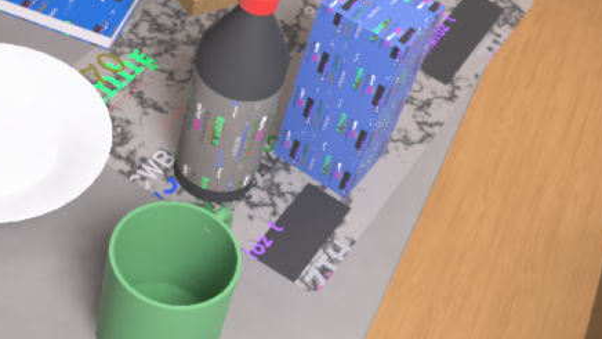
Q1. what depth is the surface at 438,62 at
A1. 107.7 centimetres

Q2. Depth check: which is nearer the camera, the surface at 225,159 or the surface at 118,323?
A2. The surface at 118,323

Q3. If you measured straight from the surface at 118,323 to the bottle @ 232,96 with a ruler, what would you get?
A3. 18.8 centimetres

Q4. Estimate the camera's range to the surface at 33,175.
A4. 86.3 centimetres

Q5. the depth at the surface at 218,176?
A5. 86.7 centimetres

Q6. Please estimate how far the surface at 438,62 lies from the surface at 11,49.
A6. 41.7 centimetres

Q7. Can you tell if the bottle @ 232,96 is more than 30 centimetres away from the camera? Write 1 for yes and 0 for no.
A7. 1

